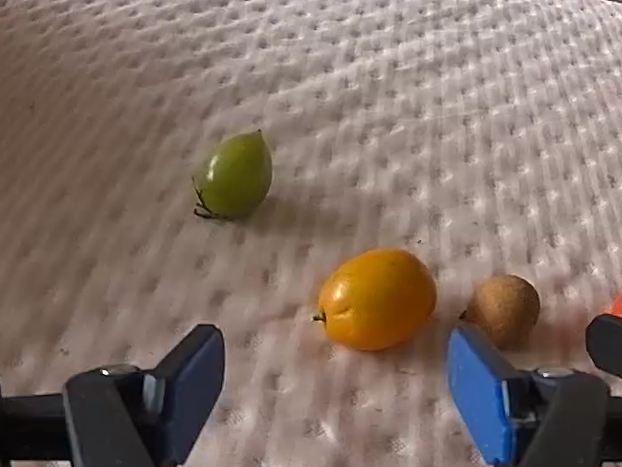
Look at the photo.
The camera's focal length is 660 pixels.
**Turn the picture a quarter turn counterclockwise: would the yellow-orange fruit at pixel <377, 298> be below or above the brown kiwi?**
Below.

**If the image is cropped to the columns between its left edge and the yellow-orange fruit at pixel <377, 298>'s center, is the green fruit at pixel <235, 186>'s center inside the crop?**
Yes.

**If the brown kiwi were moved halfway toward the green fruit at pixel <235, 186>, would it then be left of the green fruit at pixel <235, 186> in the camera's view?**
No.

**If each object's y is its pixel distance from the top edge of the image, which is farther from zero, the brown kiwi or the green fruit at pixel <235, 186>?**
The brown kiwi.

